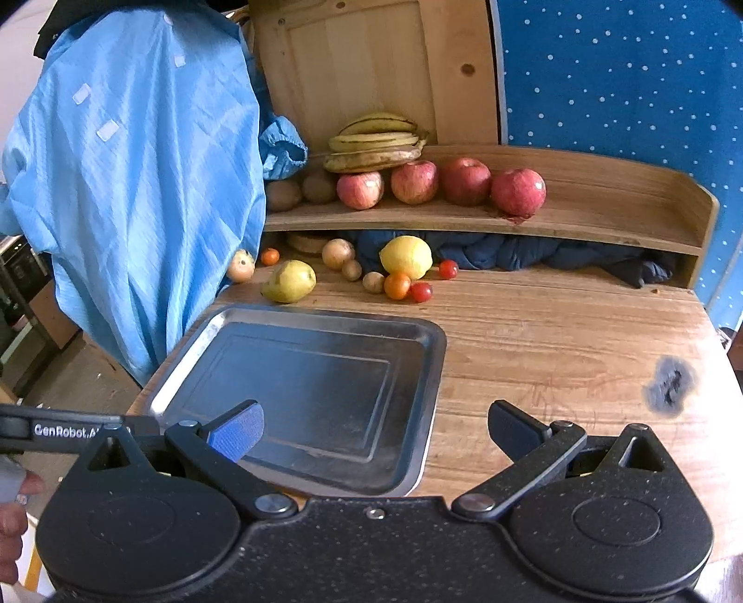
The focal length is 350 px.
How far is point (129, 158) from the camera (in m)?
0.308
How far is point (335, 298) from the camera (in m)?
0.430
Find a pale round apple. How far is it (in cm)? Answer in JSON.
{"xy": [360, 191], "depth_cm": 42.6}
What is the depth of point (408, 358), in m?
0.336
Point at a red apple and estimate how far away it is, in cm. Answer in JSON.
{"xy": [416, 178], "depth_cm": 40.8}
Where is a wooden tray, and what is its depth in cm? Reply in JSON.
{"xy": [604, 200], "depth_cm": 38.7}
